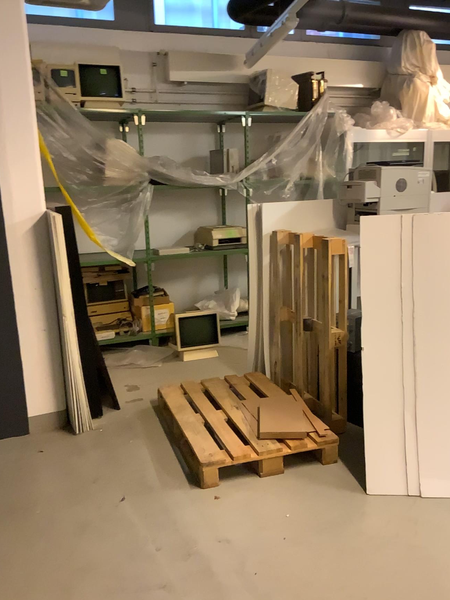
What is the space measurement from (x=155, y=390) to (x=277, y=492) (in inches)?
61.7

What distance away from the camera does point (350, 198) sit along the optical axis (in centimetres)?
385

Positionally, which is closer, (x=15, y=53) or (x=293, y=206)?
(x=15, y=53)

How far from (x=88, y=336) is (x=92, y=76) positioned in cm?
251

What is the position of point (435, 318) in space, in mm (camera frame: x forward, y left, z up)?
(2768, -1060, -91)

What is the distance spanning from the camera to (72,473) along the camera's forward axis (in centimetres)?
304

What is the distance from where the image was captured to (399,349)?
2.79 meters

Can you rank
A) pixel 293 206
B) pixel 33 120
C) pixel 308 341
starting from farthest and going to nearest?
pixel 293 206 → pixel 308 341 → pixel 33 120

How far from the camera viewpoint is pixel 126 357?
16.2 ft

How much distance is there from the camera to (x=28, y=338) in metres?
3.47

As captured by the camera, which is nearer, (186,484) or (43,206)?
(186,484)

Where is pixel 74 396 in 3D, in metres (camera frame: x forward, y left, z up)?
(3.52, 0.95, -0.61)

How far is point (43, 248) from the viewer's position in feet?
11.2

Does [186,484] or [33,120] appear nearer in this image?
[186,484]

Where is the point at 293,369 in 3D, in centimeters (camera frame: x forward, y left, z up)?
(393, -48, -50)

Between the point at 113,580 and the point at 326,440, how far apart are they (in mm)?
1373

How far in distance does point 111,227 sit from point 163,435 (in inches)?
87.7

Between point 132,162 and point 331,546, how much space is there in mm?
3700

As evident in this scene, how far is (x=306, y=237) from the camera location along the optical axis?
357cm

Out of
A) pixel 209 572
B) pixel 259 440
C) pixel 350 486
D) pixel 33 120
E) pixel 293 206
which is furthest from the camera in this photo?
pixel 293 206

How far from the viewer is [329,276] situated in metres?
3.56

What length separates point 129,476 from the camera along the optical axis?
117 inches

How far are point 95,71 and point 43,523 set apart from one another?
3751 mm
